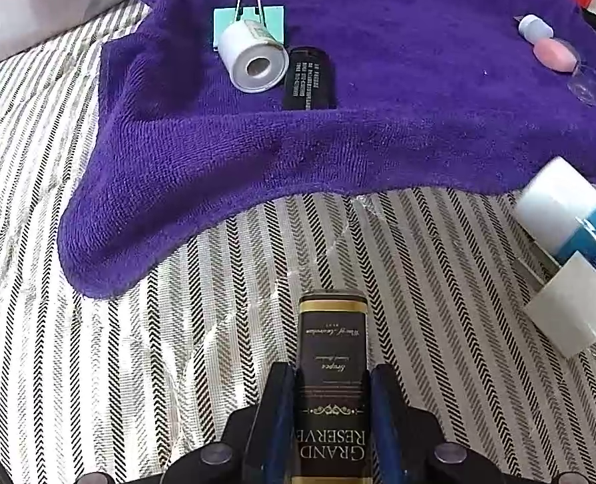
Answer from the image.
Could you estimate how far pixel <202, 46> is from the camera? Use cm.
Close to 21.7 cm.
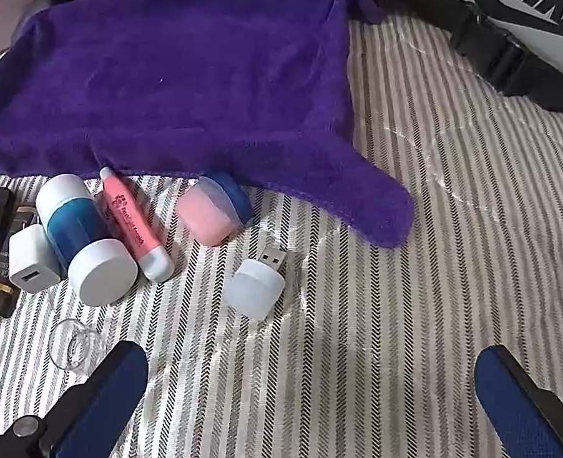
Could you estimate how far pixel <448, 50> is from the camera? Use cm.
Close to 28.7 cm.
